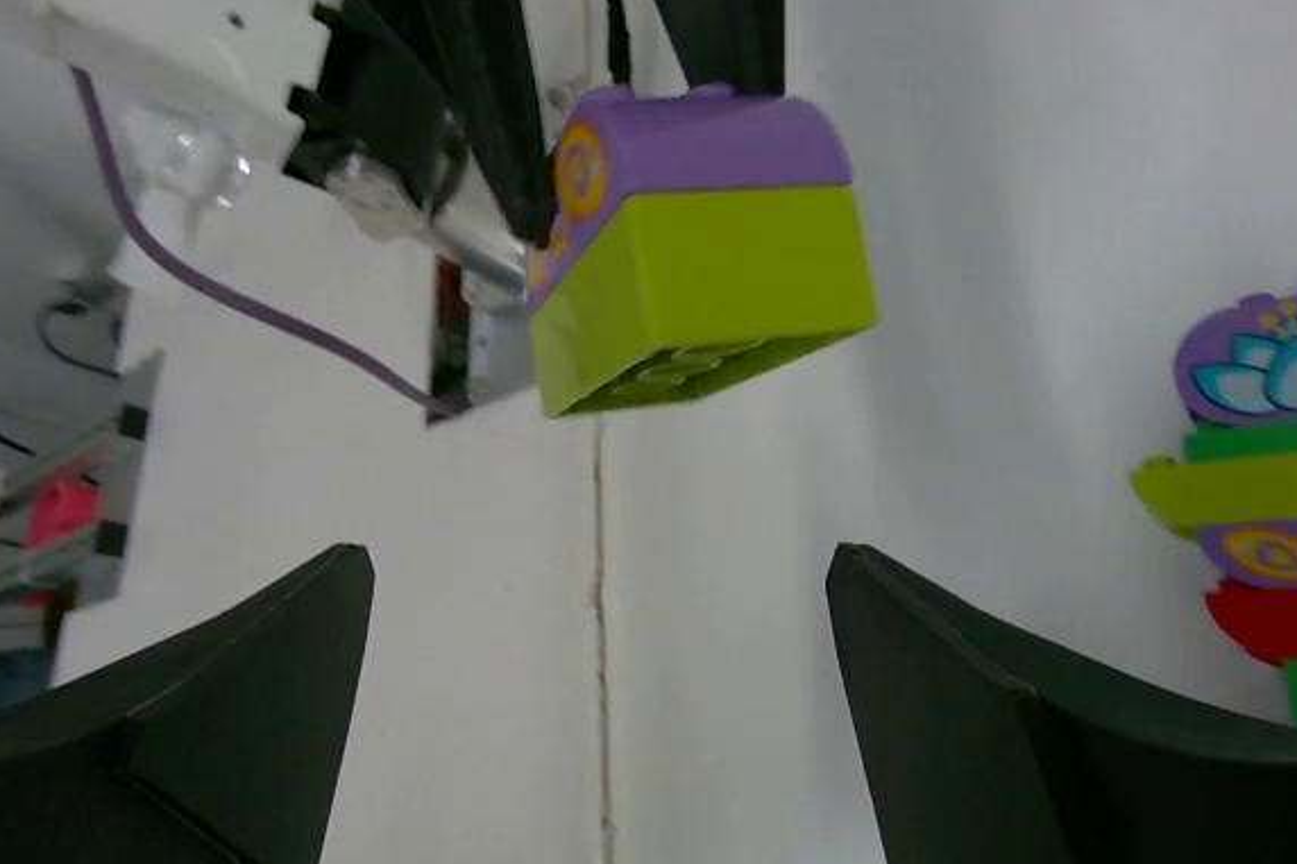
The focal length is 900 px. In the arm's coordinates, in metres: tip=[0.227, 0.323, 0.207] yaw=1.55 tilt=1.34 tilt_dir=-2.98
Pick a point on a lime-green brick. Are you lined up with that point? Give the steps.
Lime-green brick: at (742, 280)
Going straight down, the gripper lands at: (988, 703)
Gap right in the picture ≈ 0.047 m, after correcting for the viewing angle (in raw pixels, the point is left of the landing spot)
Gap up in the picture ≈ 0.021 m
Picture right, in the arm's axes = (cos(yaw), sin(yaw)) = (cos(1.55), sin(1.55)) = (0.021, 1.000)
Picture up, in the arm's axes = (-sin(yaw), cos(yaw)) = (-1.000, 0.021)
Move = gap right × picture right + gap up × picture up = 0.047 × (0.021, 1.000) + 0.021 × (-1.000, 0.021) = (-0.020, 0.047) m
Target = tip + move = (0.227, 0.323) + (-0.020, 0.047) = (0.207, 0.370) m
Length of the move = √((-0.020)² + 0.047²) = 0.051 m
Lined up (within 0.02 m)? 0.051 ≥ 0.02, so no
